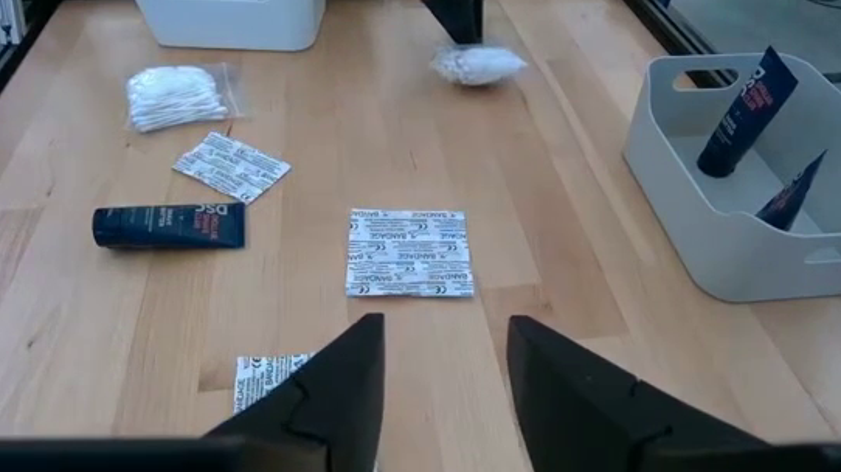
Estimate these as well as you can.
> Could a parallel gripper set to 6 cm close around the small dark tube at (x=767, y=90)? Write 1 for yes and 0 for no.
1
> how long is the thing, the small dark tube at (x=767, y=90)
Probably 9.9 cm.
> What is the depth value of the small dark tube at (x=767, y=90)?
Close to 36.8 cm.
